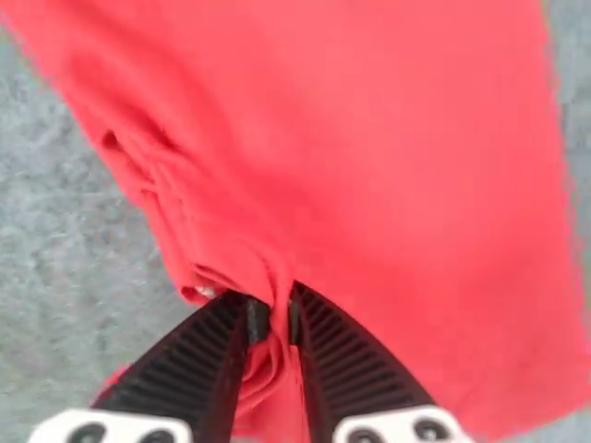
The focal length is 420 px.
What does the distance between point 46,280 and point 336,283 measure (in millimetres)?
120

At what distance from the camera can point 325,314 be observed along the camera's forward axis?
0.367 feet

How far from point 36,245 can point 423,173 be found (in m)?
0.151

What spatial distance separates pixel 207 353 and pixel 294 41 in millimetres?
89

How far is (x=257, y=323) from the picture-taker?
11.7 centimetres

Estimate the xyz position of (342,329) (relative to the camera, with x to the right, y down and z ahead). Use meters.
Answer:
(0.009, 0.027, 0.104)

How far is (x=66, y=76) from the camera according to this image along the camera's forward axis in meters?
0.124

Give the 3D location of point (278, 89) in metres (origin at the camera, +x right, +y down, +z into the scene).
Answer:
(-0.008, -0.041, 0.128)

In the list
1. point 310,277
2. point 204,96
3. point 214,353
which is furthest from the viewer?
point 310,277

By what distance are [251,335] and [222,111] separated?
6.8 centimetres

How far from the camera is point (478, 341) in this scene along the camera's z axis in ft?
0.538

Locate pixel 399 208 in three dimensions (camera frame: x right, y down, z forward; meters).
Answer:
(0.032, -0.005, 0.143)

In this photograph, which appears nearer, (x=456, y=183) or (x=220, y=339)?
(x=220, y=339)

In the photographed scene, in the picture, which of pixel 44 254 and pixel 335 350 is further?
pixel 44 254

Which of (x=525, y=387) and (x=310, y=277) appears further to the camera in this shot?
(x=525, y=387)

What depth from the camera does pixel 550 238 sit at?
0.147 meters

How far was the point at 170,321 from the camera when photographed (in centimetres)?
18.1

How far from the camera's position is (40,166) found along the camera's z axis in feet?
0.496

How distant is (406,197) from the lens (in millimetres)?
141

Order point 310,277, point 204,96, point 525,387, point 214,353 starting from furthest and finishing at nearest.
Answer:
1. point 525,387
2. point 310,277
3. point 204,96
4. point 214,353

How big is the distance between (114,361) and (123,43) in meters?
0.140

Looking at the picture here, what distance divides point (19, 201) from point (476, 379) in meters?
0.192

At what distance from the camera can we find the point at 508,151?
0.444ft
